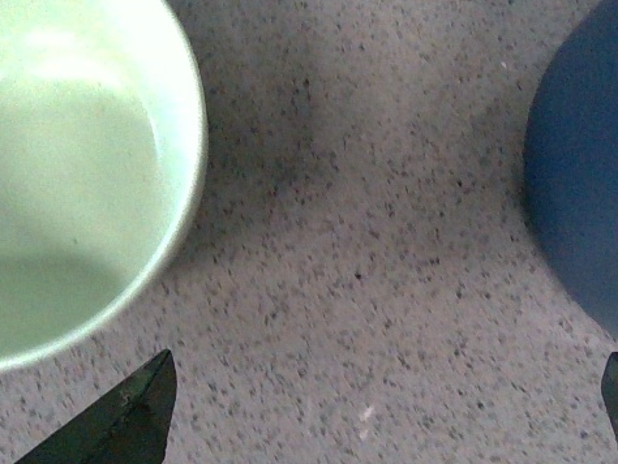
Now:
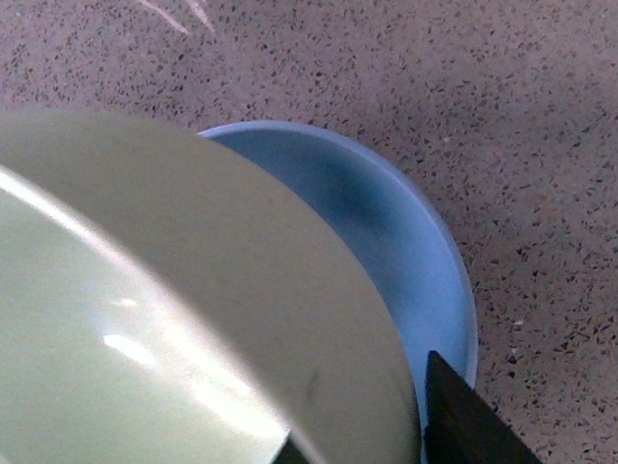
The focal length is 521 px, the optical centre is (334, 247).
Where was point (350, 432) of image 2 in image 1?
moved
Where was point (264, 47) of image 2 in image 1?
out of view
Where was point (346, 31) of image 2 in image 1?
out of view
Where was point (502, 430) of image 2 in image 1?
on the gripper
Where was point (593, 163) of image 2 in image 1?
out of view
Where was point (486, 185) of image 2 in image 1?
out of view
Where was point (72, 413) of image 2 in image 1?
out of view
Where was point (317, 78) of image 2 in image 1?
out of view
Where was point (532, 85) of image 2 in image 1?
out of view
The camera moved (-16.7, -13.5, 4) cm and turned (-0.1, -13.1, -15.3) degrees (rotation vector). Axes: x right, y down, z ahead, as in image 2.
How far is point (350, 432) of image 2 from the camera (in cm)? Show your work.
In image 1: it moved, so can't triangulate
Depth by eye ≈ 6.9 cm
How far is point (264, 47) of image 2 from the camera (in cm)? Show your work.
In image 1: out of view, so can't triangulate
Depth by eye ≈ 21.9 cm
